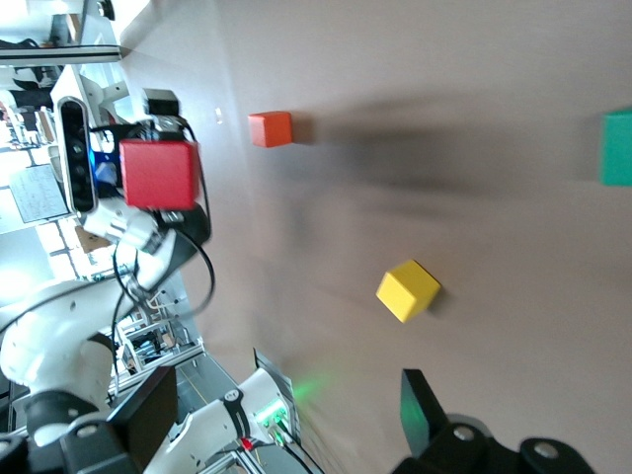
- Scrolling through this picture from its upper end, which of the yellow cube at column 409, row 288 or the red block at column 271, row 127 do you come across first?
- the red block
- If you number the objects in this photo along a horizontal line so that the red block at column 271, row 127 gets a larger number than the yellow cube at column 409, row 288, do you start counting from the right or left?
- right
